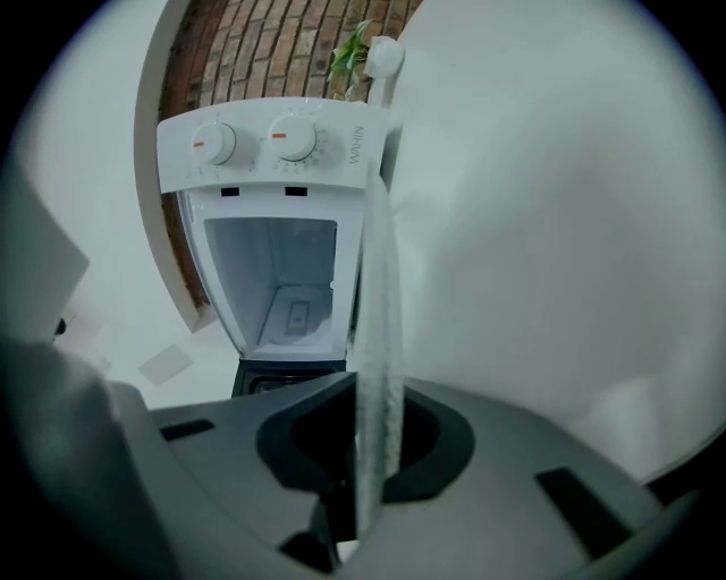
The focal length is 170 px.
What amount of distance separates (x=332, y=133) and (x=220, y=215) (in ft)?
0.528

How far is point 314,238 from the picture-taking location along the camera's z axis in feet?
1.488

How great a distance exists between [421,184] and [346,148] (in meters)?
0.077

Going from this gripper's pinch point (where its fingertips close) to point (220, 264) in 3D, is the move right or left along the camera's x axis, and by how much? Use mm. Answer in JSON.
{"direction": "left", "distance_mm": 209}

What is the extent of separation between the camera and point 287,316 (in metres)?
0.450

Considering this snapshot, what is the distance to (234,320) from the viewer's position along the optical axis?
0.828 ft

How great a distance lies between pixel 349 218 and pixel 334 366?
0.968ft

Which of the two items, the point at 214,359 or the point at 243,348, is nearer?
the point at 243,348

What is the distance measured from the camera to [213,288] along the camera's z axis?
210mm

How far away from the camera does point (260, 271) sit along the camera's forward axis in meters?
0.379

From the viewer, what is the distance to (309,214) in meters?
0.187

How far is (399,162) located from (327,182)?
0.073 meters

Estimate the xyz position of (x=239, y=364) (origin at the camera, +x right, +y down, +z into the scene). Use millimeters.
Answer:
(-273, 161, 295)

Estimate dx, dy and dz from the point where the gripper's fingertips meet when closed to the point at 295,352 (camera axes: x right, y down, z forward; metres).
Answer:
(-0.150, 0.085, 0.230)

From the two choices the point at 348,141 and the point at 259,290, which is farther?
the point at 259,290

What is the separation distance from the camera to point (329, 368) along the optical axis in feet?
1.104

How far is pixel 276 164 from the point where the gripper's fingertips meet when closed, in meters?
0.182

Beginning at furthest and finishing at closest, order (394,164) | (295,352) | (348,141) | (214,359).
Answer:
1. (214,359)
2. (295,352)
3. (394,164)
4. (348,141)

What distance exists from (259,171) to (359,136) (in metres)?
0.096

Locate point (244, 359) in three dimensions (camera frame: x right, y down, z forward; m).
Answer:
(-0.267, 0.154, 0.305)

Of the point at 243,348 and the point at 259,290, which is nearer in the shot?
the point at 243,348

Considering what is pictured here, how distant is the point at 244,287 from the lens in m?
0.289

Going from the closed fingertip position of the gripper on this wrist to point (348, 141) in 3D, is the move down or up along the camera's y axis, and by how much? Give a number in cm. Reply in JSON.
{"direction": "up", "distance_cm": 18.4}

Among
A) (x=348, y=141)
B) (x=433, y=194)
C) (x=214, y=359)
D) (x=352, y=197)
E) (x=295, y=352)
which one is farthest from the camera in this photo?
(x=214, y=359)

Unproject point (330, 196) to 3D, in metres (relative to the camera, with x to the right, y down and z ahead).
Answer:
(-0.043, -0.104, 0.178)

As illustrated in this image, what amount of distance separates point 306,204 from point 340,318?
19.6 centimetres

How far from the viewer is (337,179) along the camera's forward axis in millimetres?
143
